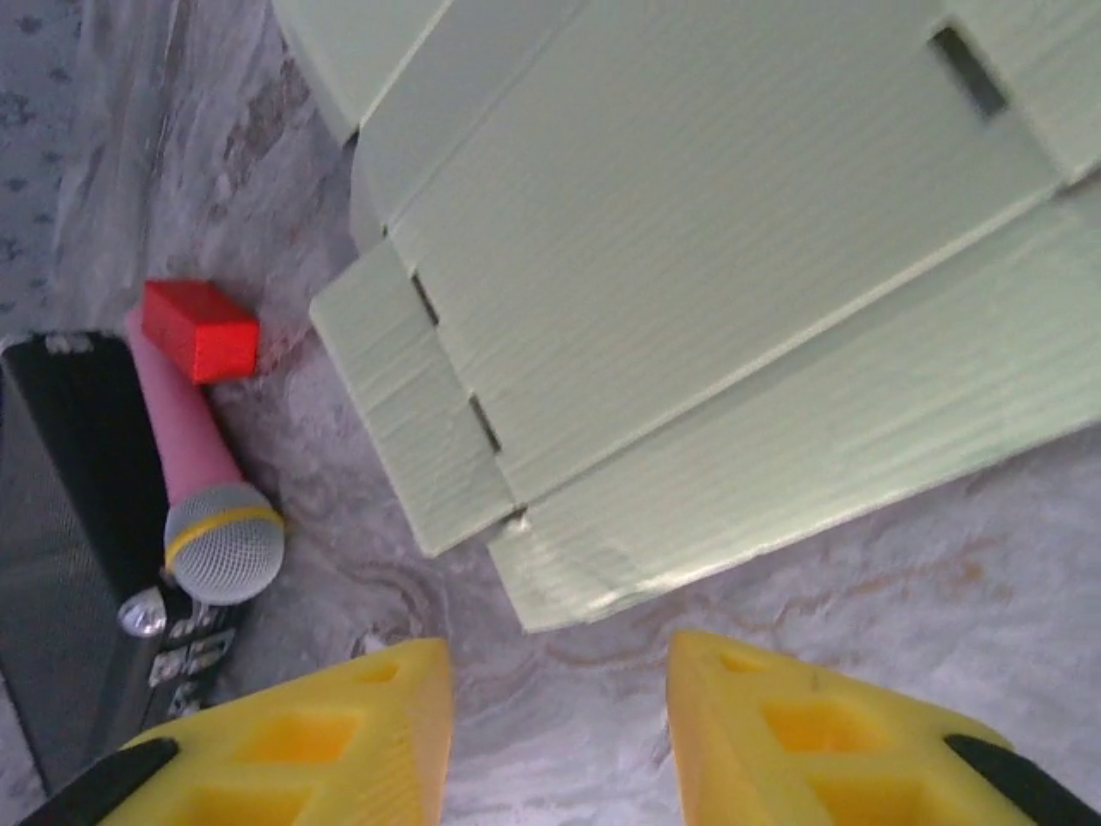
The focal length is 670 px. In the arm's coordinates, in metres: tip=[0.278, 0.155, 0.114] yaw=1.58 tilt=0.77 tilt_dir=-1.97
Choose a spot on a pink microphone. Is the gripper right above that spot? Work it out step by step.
Pink microphone: at (207, 499)
Spot straight below the gripper: (793, 522)
Gap right in the picture ≈ -0.260 m
Gap up in the picture ≈ -0.036 m (measured in the arm's xy plane; from this camera angle, the point appears above the landing spot)
Picture right, in the arm's axes = (cos(yaw), sin(yaw)) = (cos(1.58), sin(1.58)) = (-0.009, 1.000)
Picture up, in the arm's axes = (-sin(yaw), cos(yaw)) = (-1.000, -0.009)
Move = gap right * picture right + gap up * picture up = -0.260 * (-0.009, 1.000) + (-0.036) * (-1.000, -0.009) = (0.038, -0.260) m
New position = tip + move = (0.278, 0.155) + (0.038, -0.260) = (0.316, -0.105) m
Length of the move = sqrt(0.038^2 + (-0.260)^2) = 0.263 m
Lined up (within 0.02 m)? 0.263 >= 0.02, so no
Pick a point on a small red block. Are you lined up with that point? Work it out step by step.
Small red block: at (198, 327)
Spot straight below the gripper: (793, 522)
Gap right in the picture ≈ -0.265 m
Gap up in the picture ≈ 0.042 m
Picture right, in the arm's axes = (cos(yaw), sin(yaw)) = (cos(1.58), sin(1.58)) = (-0.009, 1.000)
Picture up, in the arm's axes = (-sin(yaw), cos(yaw)) = (-1.000, -0.009)
Move = gap right * picture right + gap up * picture up = -0.265 * (-0.009, 1.000) + 0.042 * (-1.000, -0.009) = (-0.040, -0.265) m
New position = tip + move = (0.278, 0.155) + (-0.040, -0.265) = (0.238, -0.110) m
Length of the move = sqrt((-0.040)^2 + (-0.265)^2) = 0.268 m
Lined up (within 0.02 m)? 0.268 >= 0.02, so no
